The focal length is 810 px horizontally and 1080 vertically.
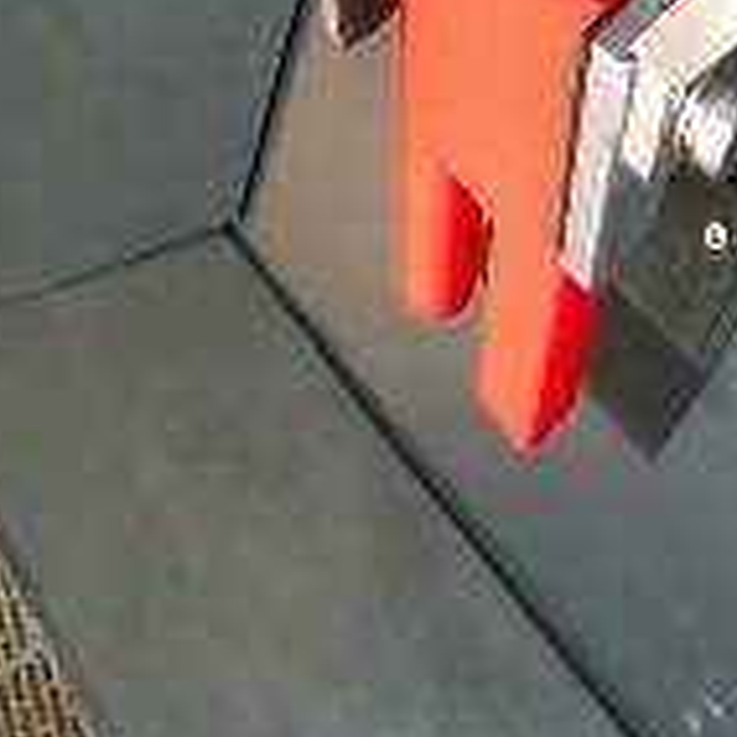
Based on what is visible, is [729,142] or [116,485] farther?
[116,485]

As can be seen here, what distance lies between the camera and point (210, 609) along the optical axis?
1.619 feet

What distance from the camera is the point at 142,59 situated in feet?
1.656

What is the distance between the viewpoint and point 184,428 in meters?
0.531

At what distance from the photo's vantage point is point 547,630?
458 mm

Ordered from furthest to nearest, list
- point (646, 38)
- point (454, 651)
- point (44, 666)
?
point (44, 666) > point (454, 651) > point (646, 38)

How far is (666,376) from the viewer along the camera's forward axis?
1.200ft

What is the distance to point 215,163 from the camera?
536 millimetres

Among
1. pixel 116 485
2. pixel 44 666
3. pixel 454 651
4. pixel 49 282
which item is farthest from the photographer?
pixel 44 666

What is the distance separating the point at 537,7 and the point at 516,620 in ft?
1.228

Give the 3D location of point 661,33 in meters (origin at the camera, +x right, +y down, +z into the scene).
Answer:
(0.035, -0.030, 0.092)

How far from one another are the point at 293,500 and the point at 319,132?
0.170m

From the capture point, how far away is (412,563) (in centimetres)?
47.4

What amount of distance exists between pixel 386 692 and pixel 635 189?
15.00 inches

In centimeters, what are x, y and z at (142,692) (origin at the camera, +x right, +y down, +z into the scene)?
(-12.8, 13.8, 48.9)

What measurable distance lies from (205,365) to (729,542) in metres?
0.327

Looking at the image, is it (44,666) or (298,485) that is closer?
(298,485)

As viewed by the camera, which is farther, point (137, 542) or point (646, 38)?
point (137, 542)

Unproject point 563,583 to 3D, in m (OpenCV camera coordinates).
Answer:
(0.107, 0.088, 0.445)

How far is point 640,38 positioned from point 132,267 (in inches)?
20.62

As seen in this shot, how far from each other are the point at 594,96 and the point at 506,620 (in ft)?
1.250

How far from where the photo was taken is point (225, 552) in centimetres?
50.1

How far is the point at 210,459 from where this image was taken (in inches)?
20.51
